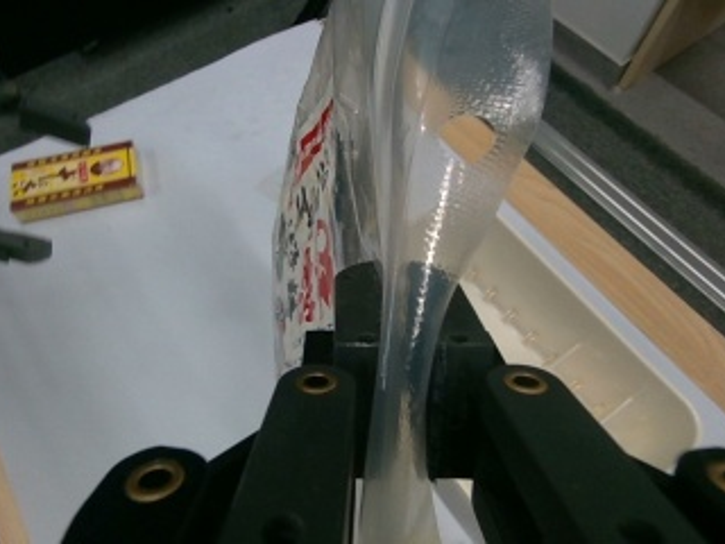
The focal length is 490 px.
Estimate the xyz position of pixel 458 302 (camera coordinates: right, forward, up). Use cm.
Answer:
(1.8, 9.4, -0.6)

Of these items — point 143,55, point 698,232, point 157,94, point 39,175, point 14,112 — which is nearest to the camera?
point 14,112

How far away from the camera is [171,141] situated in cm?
53.1

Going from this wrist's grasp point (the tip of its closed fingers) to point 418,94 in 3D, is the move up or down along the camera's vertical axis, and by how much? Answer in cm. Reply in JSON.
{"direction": "up", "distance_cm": 4.1}

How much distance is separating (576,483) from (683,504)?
16mm

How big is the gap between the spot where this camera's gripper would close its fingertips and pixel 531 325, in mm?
331

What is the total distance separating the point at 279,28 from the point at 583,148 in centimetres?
101.9

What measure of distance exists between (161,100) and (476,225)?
1.859ft

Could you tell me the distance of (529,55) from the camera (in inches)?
3.40

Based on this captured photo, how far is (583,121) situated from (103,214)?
1.328m

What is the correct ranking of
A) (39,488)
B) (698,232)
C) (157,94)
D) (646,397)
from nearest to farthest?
(646,397) → (39,488) → (157,94) → (698,232)

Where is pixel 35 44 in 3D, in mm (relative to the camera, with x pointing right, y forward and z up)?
(-904, 1318, 629)

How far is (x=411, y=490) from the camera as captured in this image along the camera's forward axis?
0.082m

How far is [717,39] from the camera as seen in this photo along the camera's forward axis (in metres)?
1.566

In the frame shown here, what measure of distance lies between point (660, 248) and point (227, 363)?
45.32 inches

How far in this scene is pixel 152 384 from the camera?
15.98 inches

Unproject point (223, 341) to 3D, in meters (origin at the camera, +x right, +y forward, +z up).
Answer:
(-0.122, 0.425, -0.060)

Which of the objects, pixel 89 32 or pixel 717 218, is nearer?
pixel 717 218

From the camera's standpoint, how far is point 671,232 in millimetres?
1215

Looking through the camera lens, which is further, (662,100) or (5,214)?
(662,100)

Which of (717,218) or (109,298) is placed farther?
(717,218)

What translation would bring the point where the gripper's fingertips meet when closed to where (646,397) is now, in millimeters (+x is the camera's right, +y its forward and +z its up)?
(188, 226, -77)

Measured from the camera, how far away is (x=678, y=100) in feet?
4.723

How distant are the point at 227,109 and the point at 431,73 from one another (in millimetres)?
515

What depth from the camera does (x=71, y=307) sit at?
0.437m

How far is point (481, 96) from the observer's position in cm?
8.8

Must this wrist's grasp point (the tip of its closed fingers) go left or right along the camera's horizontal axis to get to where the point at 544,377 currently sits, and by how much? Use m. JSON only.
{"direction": "right", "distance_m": 0.022}
